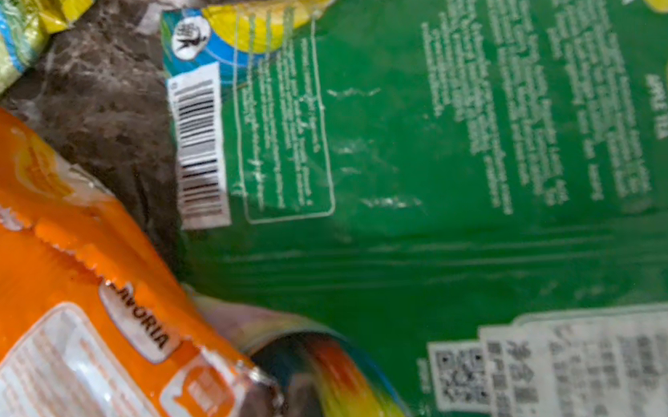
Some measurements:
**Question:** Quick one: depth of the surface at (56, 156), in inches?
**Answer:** 5.6 in

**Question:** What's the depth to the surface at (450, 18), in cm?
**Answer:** 10.8 cm

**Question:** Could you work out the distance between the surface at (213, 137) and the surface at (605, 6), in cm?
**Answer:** 8.4 cm

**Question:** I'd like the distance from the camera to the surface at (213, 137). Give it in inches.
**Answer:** 4.9 in

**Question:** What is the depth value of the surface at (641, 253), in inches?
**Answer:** 4.0 in

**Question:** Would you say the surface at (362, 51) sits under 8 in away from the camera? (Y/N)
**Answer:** Y

